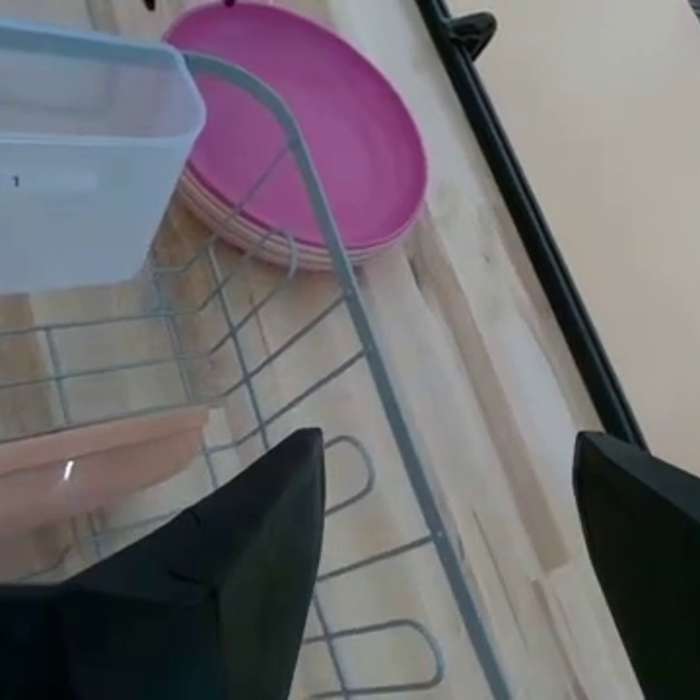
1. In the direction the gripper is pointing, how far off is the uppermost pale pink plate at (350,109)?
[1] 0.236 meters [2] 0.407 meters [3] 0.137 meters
2
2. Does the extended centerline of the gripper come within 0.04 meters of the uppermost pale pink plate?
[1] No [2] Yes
1
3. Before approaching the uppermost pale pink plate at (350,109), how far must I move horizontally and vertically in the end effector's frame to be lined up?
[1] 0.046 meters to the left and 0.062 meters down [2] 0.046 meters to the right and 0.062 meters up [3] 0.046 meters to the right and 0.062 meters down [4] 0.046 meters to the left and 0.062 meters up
4
